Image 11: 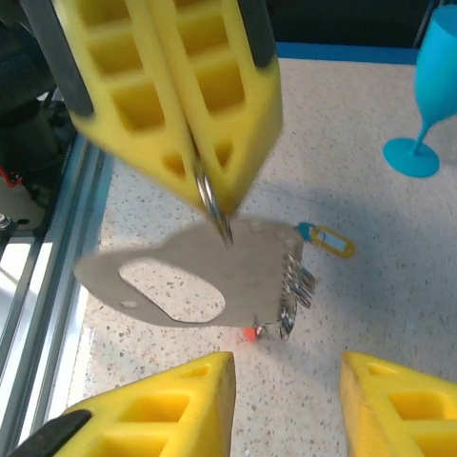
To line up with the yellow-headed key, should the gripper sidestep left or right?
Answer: right
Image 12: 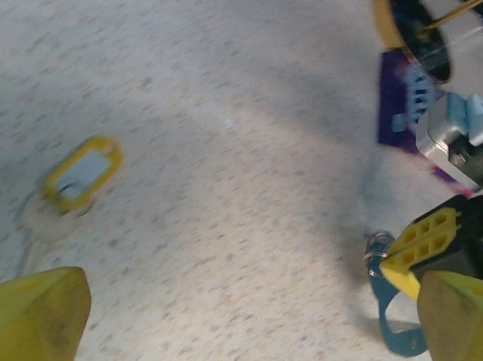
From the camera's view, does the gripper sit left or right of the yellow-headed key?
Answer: right
